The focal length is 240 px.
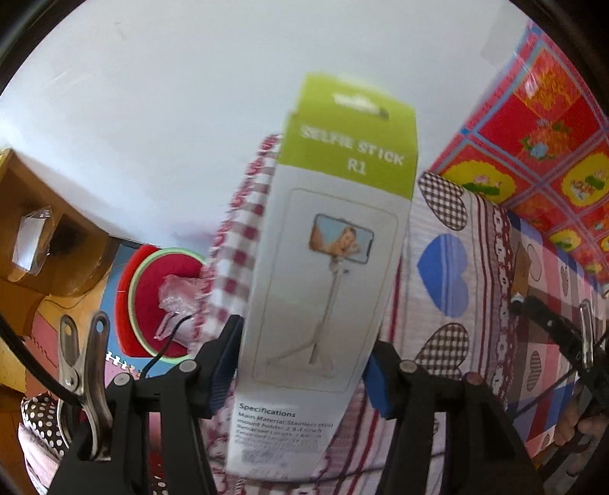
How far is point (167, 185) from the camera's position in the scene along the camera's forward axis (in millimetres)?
420

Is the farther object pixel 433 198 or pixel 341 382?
pixel 433 198

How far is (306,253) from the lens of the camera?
0.254ft

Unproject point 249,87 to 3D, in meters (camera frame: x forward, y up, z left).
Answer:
(0.211, 0.179, 0.059)

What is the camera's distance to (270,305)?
79mm

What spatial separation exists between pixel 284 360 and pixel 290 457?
0.206ft

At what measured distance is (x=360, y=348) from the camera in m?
0.08

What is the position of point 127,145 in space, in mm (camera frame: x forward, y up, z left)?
(302, 189, 314)

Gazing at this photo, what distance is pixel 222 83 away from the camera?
205mm

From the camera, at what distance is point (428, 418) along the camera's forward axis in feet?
0.15

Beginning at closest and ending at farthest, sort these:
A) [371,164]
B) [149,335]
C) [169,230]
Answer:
[371,164], [149,335], [169,230]

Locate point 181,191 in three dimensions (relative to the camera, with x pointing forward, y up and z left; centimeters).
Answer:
(44.3, 12.2, 26.1)

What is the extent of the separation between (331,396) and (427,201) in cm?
20.0

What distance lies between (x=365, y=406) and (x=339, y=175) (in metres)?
0.15

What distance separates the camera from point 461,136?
20.7 centimetres

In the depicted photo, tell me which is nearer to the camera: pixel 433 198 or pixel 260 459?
pixel 260 459

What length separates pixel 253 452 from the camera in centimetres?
7.9

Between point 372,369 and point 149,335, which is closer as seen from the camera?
point 372,369

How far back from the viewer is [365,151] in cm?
7.5

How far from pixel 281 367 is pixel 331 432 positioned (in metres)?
0.05

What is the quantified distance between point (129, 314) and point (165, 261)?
0.15 m

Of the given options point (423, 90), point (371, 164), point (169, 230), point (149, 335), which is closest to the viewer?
point (371, 164)

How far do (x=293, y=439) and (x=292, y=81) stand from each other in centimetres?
28.9
